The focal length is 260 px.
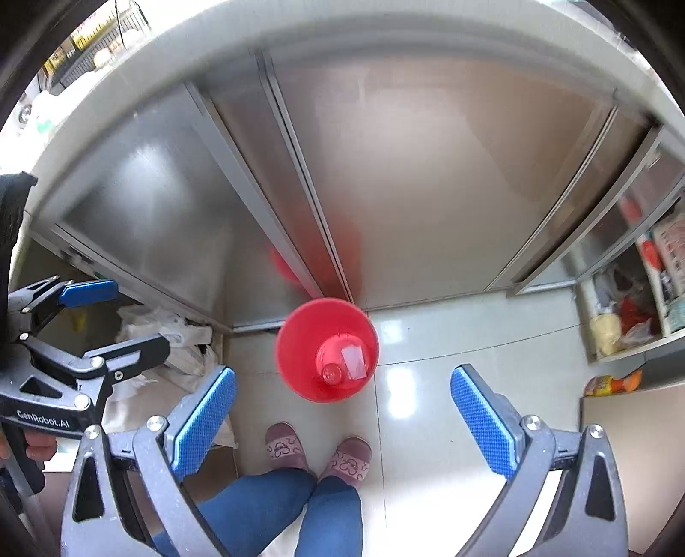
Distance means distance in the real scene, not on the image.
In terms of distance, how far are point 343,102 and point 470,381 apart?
7.80 inches

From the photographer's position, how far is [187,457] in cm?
6.5

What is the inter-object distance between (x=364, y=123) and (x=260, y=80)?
9.1 centimetres

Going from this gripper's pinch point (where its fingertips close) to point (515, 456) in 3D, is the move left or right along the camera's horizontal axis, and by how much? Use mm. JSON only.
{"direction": "right", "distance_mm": 49}

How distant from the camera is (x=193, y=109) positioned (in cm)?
13.0

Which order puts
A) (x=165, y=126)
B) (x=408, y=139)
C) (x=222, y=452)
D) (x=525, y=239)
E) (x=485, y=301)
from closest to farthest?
(x=165, y=126), (x=408, y=139), (x=525, y=239), (x=222, y=452), (x=485, y=301)

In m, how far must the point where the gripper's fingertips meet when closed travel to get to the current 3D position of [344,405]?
0.582

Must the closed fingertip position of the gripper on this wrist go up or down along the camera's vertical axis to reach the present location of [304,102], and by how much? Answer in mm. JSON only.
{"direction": "up", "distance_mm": 177}

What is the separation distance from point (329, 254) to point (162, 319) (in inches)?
17.03

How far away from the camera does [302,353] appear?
0.572 meters

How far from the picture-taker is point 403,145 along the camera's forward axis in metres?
0.206

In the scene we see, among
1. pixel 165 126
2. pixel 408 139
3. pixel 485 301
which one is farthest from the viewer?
pixel 485 301

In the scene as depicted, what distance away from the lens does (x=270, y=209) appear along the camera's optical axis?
0.269 metres

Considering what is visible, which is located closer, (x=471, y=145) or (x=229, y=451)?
(x=471, y=145)

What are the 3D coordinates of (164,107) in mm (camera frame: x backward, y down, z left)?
(-118, -131, 129)

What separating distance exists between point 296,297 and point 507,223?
1.373 feet

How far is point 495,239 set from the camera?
1.272 ft

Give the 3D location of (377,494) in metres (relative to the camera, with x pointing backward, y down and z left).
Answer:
(-0.540, 0.545, -0.088)

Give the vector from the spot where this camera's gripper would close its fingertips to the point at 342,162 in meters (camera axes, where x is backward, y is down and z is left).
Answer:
(-0.094, -0.157, 0.004)

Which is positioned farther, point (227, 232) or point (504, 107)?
point (227, 232)

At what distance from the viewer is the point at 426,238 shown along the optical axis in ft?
1.226

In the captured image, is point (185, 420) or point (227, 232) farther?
point (227, 232)

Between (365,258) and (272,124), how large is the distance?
271 mm

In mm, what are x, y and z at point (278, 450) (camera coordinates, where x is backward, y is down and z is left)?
(-587, 427, 178)

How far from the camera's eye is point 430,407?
60.9cm

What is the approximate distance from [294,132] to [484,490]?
2.848 ft

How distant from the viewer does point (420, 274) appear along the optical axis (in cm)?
49.8
